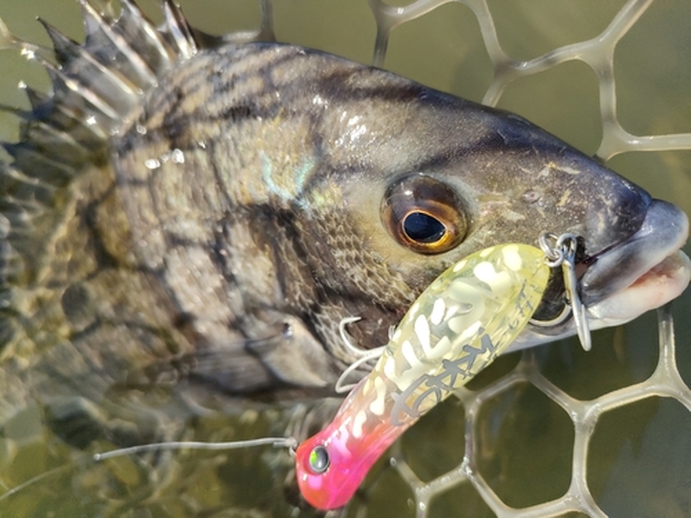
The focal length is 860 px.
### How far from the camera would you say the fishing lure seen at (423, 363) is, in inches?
6.3 in.

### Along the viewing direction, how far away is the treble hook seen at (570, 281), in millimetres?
157 mm.

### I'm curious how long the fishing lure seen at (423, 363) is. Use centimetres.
6.3 cm.

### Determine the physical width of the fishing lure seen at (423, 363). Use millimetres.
15 mm.

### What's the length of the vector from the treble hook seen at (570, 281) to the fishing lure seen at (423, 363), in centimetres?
3.1 cm.

